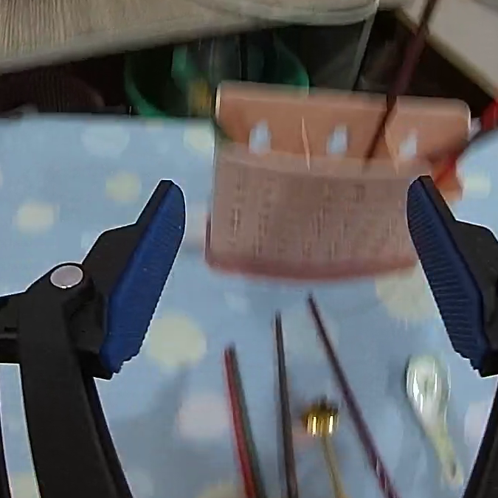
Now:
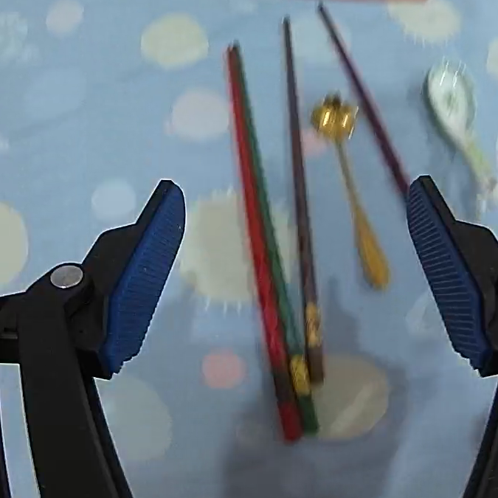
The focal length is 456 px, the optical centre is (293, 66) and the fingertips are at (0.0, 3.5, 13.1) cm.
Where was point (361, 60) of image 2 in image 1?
[346, 354]
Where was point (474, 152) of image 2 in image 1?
[442, 438]
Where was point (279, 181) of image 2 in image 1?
[273, 472]
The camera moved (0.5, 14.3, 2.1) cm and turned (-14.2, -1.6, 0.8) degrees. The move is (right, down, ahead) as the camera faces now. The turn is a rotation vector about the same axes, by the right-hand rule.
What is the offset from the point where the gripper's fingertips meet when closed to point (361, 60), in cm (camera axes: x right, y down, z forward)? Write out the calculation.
Same point in image 1: (346, 354)
Lens distortion: too large to triangulate
Depth ≈ 31.6 cm
Right of the camera = (x − centre x) × depth / focal length = (361 − 293) × 31.6 / 456 = 4.7 cm
Down from the camera = (y − centre y) × depth / focal length = (60 − 66) × 31.6 / 456 = -0.4 cm
From the fingertips = (right, down, depth) − fingertips = (4.7, -0.4, 31.6) − (0.0, 3.5, 13.1) = (4.7, -3.9, 18.5) cm
Is that point where the fingertips would close? no
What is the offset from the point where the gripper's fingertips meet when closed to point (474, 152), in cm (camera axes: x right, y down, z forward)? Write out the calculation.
Same point in image 1: (442, 438)
Lens distortion: too large to triangulate
Depth ≈ 25.5 cm
Right of the camera ≈ 10.9 cm
Down from the camera ≈ 5.1 cm
From the fingertips = (right, down, depth) − fingertips = (10.9, 5.1, 25.5) − (0.0, 3.5, 13.1) = (10.9, 1.6, 12.4) cm
Is that point where the fingertips would close? no
